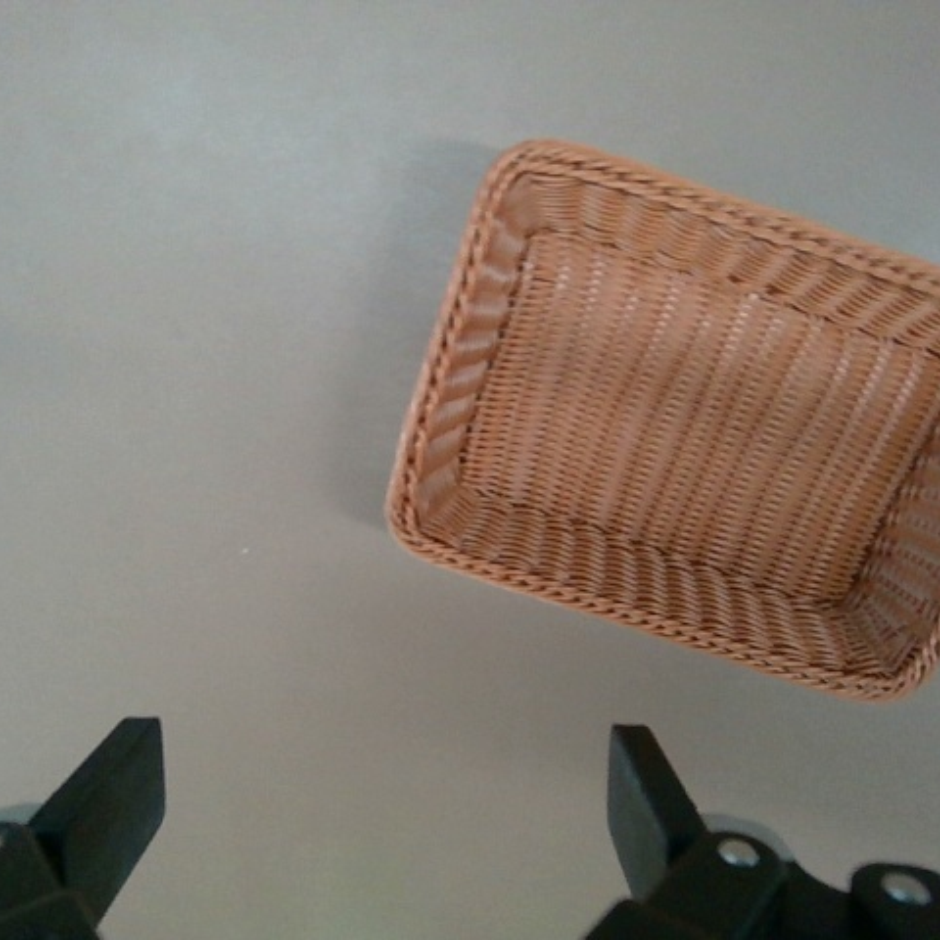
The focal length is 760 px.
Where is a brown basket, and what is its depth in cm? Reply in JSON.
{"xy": [723, 425], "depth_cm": 47.9}
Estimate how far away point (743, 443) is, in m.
0.481
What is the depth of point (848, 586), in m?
0.498
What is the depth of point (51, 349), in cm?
50.9
